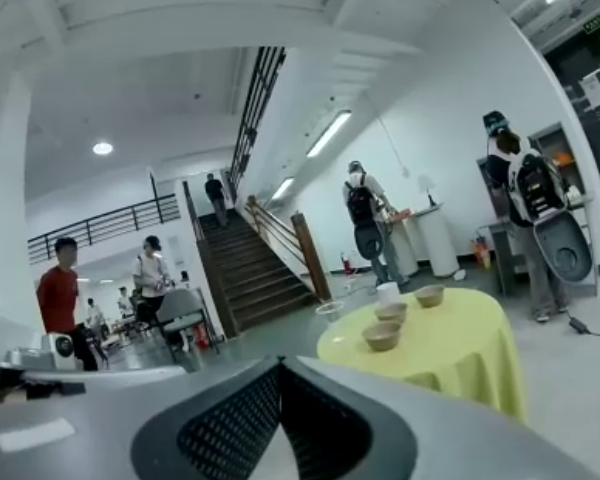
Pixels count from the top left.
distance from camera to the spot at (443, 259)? 224.5 centimeters
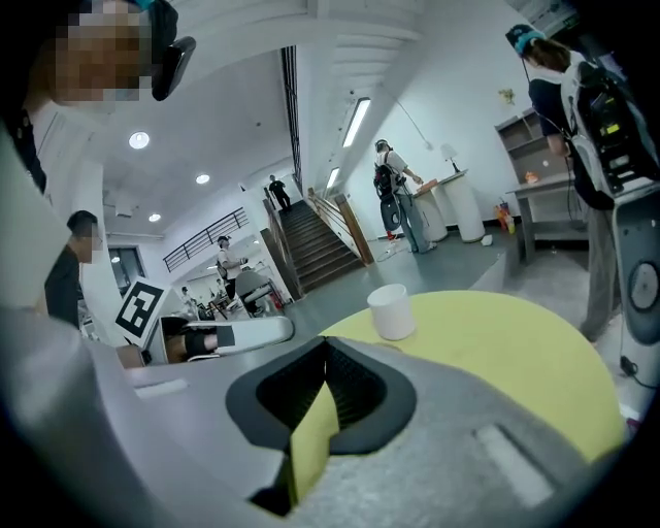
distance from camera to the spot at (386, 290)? 31.5 centimeters
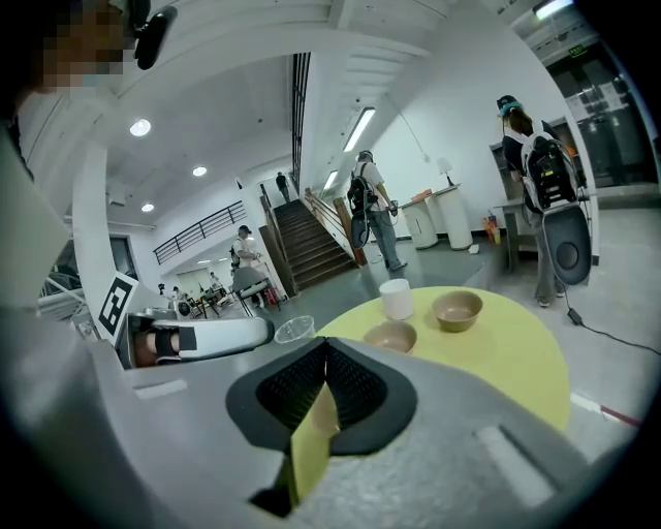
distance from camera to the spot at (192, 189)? 510.1 centimeters
